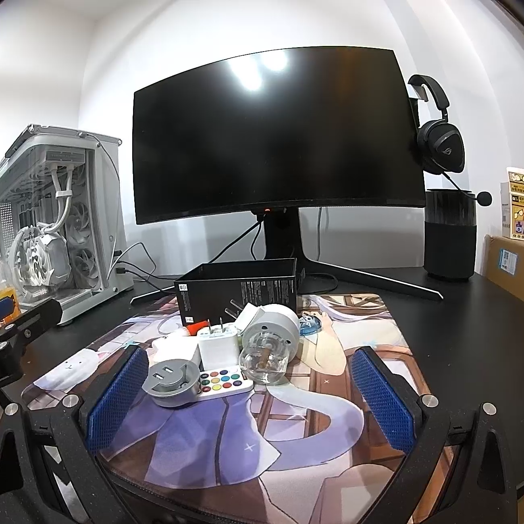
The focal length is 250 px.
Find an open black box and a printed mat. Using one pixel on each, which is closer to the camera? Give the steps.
Open black box: at (239, 288), depth ≈ 32.4 cm
Printed mat: at (319, 403), depth ≈ 18.6 cm
Comparison: 18.6 < 32.4
Closer: printed mat
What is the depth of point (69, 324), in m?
0.40
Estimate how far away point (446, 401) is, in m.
0.15
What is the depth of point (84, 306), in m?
0.45
